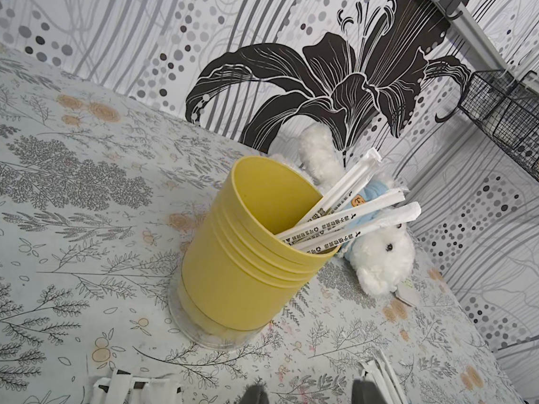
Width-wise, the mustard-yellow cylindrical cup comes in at 0.098 meters.
